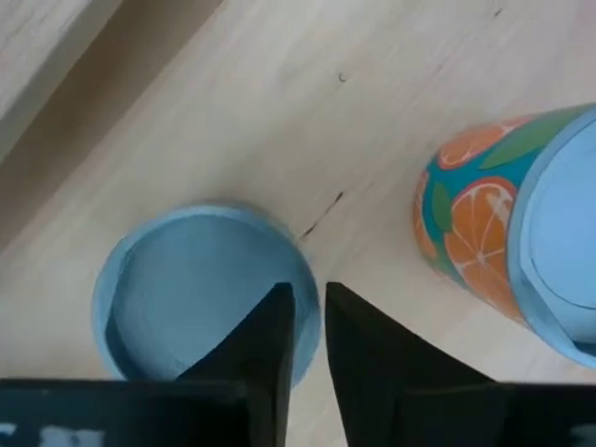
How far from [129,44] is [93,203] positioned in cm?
5.5

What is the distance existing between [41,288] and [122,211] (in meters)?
0.041

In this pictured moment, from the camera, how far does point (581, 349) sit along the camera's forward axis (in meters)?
0.100

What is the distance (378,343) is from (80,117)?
0.120 metres

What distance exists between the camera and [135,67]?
0.130m

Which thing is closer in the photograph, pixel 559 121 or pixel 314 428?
pixel 559 121

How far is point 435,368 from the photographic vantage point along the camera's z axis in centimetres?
6.4

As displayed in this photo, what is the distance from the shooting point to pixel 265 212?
0.143m

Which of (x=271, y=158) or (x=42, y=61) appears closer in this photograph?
(x=42, y=61)

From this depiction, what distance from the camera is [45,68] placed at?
0.089m

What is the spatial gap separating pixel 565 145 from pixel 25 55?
0.405 ft

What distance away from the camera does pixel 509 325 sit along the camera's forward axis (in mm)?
160

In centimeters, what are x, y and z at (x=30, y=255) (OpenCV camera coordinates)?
(-9.5, 1.1, 13.6)

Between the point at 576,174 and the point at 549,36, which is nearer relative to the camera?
the point at 576,174

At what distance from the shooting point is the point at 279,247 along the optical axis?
0.410 ft

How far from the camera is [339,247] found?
148 millimetres

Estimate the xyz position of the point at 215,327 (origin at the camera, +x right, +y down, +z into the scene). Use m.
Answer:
(-0.027, 0.034, 0.128)
